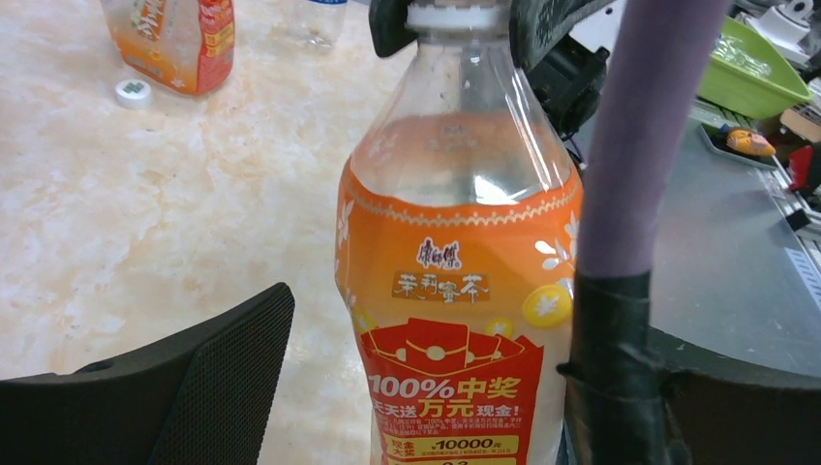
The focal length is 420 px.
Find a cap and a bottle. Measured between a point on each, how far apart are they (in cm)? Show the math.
Cap: pixel (132, 89), depth ≈ 39.1 cm
Bottle: pixel (172, 34), depth ≈ 37.4 cm
Gap across the image ≈ 6.6 cm
Depth gap = 39.1 − 37.4 = 1.7 cm
Straight-line distance = √(gap across the image² + depth gap²) = √(6.6² + 1.7²) = 6.8 cm
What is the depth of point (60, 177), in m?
0.332
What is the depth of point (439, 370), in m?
0.103
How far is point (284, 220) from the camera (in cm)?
37.4
